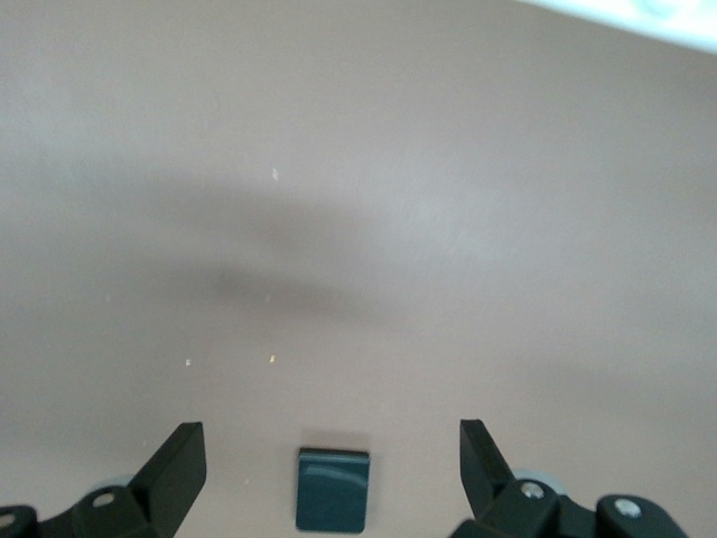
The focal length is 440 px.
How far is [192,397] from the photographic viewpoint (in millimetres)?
439

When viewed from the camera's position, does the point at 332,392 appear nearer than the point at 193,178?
No

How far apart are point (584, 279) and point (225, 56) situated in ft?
1.353

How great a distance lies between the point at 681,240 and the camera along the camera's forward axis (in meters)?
0.436

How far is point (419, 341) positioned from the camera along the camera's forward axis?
0.440 meters

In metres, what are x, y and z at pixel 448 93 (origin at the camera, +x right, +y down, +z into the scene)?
(0.083, -0.169, 0.413)

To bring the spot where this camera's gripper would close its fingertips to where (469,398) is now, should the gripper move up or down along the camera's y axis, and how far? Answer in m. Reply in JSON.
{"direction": "down", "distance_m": 0.072}

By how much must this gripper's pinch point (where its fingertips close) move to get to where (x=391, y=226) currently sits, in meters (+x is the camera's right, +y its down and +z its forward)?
(0.040, -0.103, 0.263)

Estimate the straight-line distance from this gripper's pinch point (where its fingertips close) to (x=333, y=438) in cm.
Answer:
30.8

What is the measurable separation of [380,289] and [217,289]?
0.528 feet

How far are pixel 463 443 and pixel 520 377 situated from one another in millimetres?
337

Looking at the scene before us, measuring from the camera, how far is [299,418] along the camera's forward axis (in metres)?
0.445

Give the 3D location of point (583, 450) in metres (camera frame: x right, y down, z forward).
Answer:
(0.236, 0.191, 0.458)

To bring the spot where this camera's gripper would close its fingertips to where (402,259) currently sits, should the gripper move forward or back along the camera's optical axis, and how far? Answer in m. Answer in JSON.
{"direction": "forward", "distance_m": 0.266}

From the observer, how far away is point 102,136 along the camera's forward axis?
0.410 m

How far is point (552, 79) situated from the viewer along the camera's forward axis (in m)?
0.413

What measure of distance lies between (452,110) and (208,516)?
48.3 centimetres

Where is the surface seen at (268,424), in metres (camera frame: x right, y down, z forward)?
(-0.096, 0.158, 0.445)

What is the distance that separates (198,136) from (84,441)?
331 millimetres

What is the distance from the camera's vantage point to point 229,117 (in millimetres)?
411

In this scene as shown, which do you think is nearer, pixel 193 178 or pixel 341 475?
pixel 193 178

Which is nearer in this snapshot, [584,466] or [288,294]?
[288,294]

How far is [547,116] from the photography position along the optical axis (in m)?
0.418

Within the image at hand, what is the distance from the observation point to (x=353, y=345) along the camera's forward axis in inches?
17.26

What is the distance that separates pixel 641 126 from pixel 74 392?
62.5 cm
